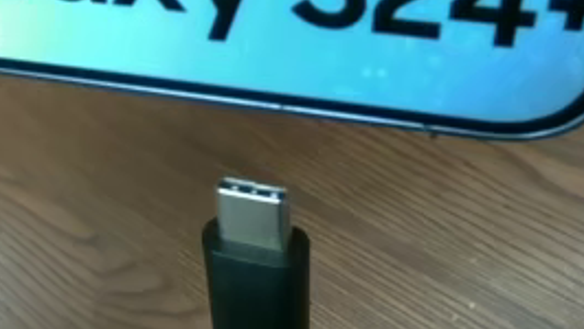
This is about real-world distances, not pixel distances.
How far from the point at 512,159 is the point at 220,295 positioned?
1.020 ft

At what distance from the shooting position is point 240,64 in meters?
0.064

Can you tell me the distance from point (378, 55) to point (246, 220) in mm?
31

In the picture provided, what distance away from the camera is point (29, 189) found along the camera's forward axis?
0.526 meters

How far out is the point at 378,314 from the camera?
387 mm

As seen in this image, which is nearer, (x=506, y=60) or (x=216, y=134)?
(x=506, y=60)

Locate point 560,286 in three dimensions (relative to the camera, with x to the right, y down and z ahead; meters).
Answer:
(0.130, 0.059, 0.349)

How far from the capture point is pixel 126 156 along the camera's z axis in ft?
1.604

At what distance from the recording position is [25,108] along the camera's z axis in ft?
1.790

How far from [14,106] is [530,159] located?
0.390 meters

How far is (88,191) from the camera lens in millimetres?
498

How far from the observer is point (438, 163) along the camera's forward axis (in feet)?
1.275

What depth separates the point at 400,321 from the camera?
381 millimetres

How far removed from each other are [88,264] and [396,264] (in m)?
0.217

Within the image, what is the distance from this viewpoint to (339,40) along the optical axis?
6.0cm

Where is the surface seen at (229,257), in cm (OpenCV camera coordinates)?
(-0.7, 1.1, 8.4)

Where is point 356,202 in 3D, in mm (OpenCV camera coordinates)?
(36, 21, 405)

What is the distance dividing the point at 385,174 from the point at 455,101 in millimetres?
342
